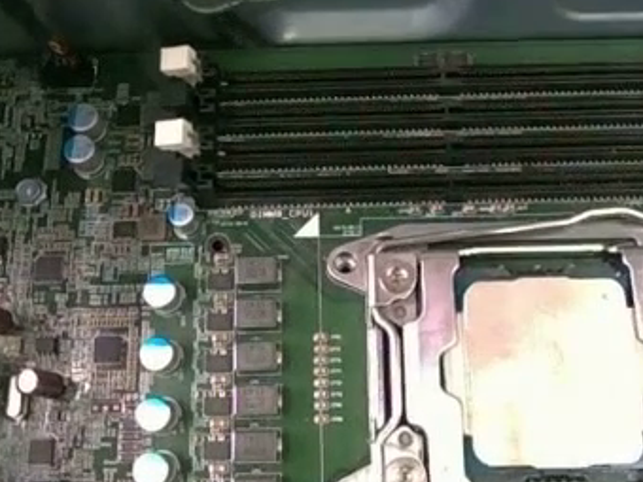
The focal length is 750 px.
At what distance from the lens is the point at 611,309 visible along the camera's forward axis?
0.175 meters

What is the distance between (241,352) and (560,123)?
0.101 metres

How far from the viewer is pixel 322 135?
198 millimetres

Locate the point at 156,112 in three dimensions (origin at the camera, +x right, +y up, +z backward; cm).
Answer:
(-4.4, 3.5, -20.2)

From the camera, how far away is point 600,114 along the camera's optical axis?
0.635 ft

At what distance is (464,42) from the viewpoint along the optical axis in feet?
0.678

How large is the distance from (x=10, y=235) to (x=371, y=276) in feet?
0.307

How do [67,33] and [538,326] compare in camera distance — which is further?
[67,33]

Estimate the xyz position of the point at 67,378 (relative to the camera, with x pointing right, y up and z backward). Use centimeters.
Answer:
(-6.2, -3.3, -18.2)

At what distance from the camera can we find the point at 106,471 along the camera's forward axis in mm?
176

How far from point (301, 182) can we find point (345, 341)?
4.2 centimetres

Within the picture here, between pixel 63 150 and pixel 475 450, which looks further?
pixel 63 150

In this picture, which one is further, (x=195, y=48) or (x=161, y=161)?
(x=195, y=48)

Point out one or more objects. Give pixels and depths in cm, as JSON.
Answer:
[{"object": "green motherboard", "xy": [282, 327], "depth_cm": 18.4}]

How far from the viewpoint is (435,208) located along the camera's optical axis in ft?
0.627

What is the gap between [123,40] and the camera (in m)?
0.205

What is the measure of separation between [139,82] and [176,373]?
8.0 cm

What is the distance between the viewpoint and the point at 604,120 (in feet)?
0.636
